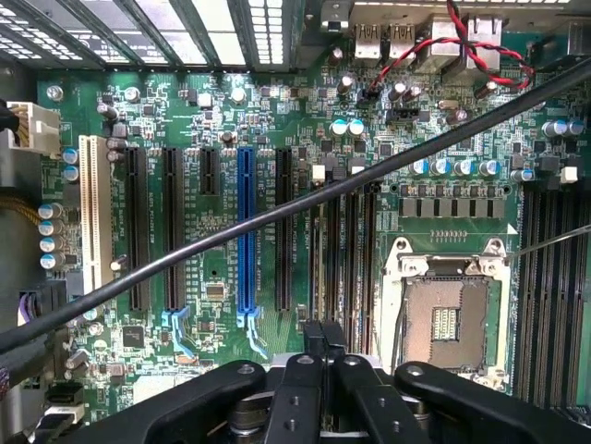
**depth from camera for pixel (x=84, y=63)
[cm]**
19.0 cm.

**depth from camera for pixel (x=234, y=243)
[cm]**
20.8 cm.

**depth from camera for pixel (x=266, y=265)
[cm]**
20.9 cm.

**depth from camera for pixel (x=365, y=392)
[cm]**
8.9 cm.

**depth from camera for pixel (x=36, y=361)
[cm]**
15.0 cm.

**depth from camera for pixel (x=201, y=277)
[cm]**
20.9 cm.

